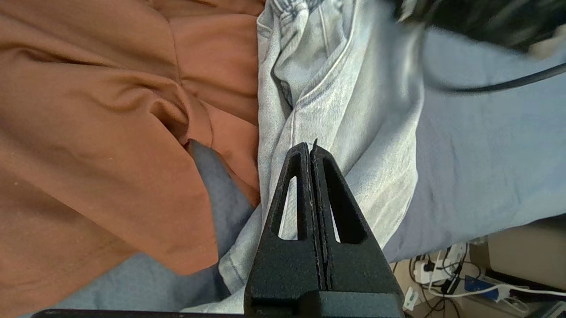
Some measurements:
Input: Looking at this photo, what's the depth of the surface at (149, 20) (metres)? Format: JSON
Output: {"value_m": 0.256}
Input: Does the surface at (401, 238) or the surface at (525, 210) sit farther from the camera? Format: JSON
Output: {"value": "surface at (525, 210)"}
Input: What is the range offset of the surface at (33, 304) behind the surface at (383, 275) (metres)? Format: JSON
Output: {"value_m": 0.143}
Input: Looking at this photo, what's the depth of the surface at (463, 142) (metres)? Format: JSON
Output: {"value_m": 0.517}
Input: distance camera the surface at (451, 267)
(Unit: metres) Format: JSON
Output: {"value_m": 1.360}
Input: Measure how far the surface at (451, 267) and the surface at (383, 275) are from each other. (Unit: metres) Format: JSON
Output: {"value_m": 1.566}
